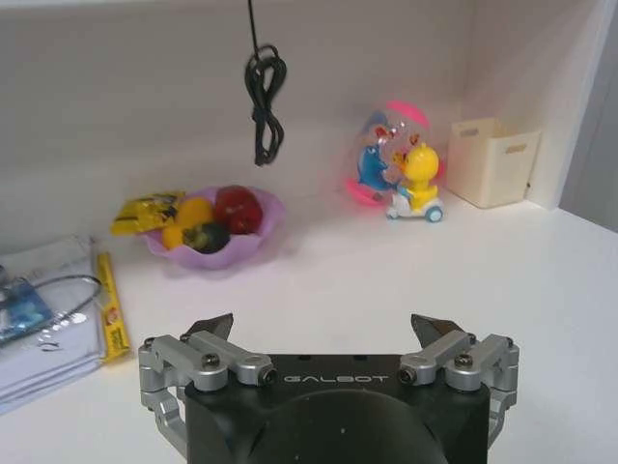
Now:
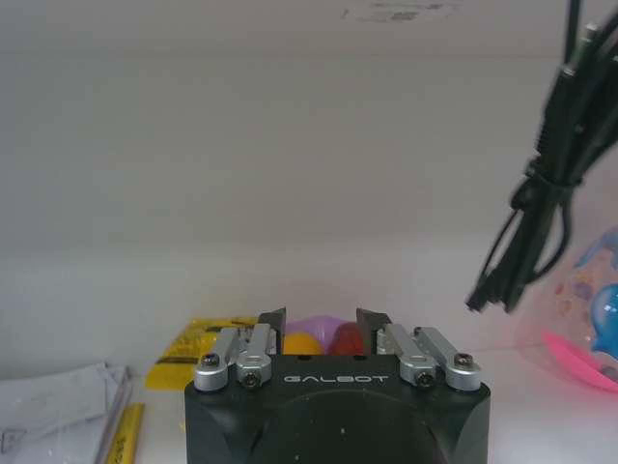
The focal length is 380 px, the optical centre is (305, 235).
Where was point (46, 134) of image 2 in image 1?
out of view
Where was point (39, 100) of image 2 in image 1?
out of view
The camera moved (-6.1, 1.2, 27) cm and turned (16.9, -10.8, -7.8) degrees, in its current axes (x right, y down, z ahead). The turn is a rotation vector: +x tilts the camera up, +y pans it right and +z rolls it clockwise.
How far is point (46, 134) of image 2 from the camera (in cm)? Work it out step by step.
Same point in image 1: out of view, so can't triangulate
Depth ≈ 38.7 cm
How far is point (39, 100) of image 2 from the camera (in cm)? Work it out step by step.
Same point in image 1: out of view, so can't triangulate
Depth ≈ 37.9 cm
